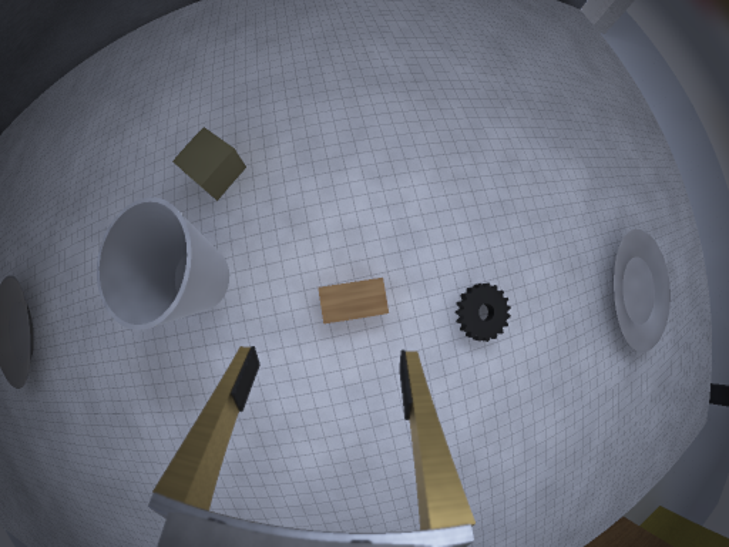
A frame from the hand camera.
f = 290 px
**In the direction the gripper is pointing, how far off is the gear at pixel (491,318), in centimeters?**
8.4

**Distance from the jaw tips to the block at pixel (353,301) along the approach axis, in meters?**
0.083

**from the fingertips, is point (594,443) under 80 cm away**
Yep

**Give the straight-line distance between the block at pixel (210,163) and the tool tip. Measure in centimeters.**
17.9

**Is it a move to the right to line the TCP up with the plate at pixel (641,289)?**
Yep

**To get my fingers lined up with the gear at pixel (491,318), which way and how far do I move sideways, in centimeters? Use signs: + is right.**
12.1

